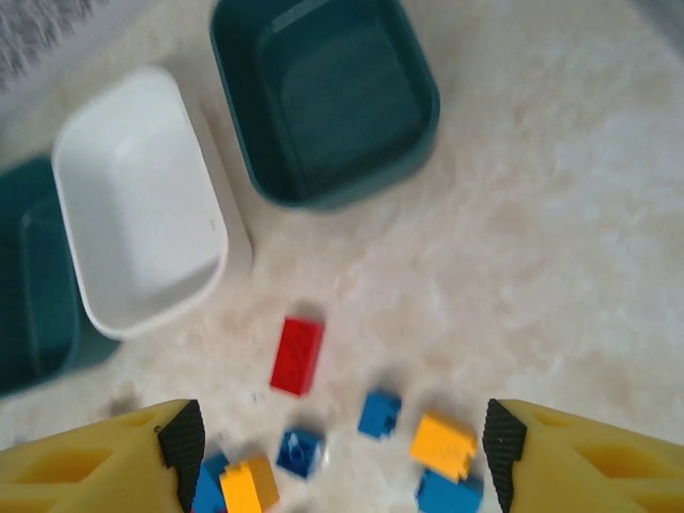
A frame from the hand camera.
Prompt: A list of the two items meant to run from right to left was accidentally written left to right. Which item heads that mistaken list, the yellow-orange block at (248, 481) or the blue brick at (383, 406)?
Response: the yellow-orange block

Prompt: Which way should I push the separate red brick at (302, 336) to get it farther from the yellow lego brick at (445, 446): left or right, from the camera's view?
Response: left

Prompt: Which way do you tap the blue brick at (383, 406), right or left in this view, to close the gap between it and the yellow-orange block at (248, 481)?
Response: left

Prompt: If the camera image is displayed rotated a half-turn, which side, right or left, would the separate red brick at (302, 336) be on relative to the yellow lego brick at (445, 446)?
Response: right

